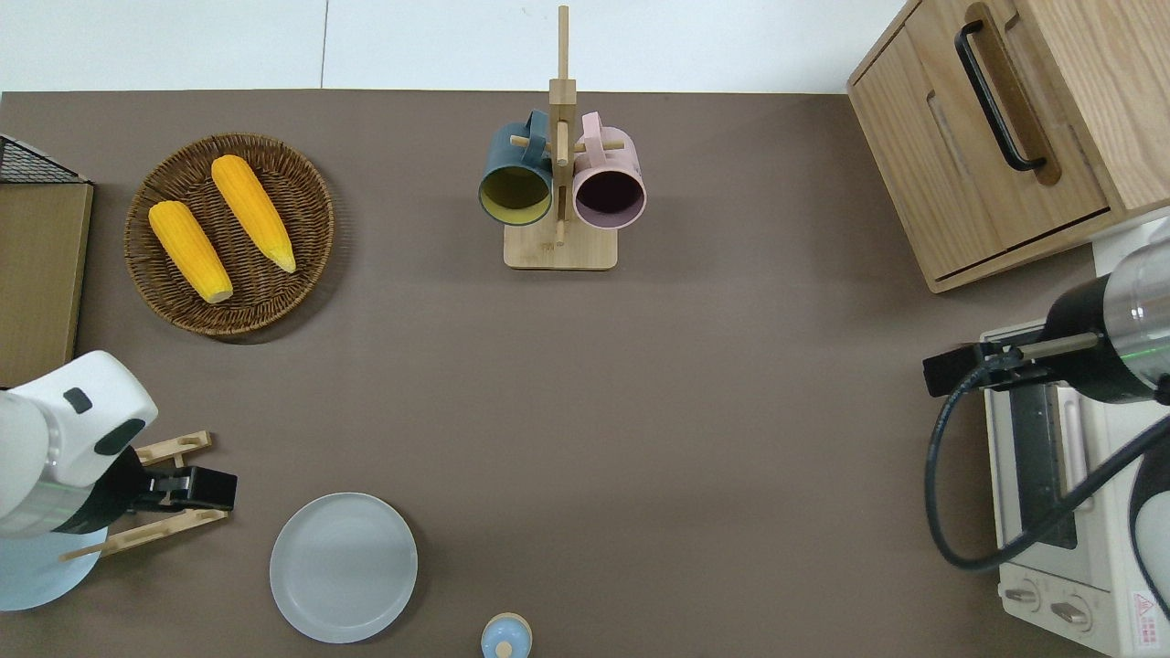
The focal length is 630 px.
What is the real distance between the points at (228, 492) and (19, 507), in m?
0.167
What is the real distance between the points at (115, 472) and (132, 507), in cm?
5.8
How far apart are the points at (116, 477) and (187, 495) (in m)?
0.052
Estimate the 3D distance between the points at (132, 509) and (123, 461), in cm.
5.7
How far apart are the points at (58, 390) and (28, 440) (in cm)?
5.0
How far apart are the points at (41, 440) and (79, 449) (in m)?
0.021
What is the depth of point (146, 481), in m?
0.492
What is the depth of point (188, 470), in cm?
50.3
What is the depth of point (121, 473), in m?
0.467
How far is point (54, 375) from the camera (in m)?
0.431
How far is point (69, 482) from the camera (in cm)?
41.0
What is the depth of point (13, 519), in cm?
38.8
